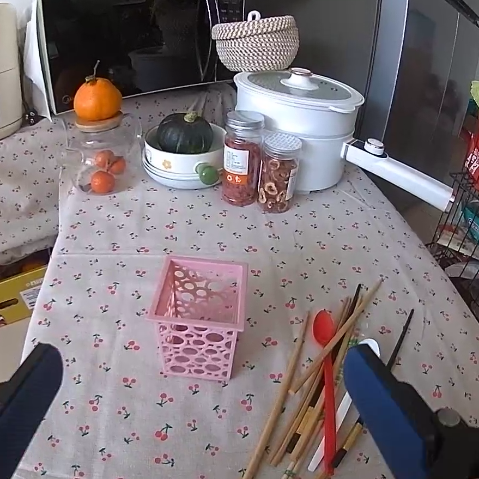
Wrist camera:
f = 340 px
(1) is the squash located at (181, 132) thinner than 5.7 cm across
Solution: No
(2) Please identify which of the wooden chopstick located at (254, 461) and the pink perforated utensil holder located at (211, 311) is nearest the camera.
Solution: The wooden chopstick
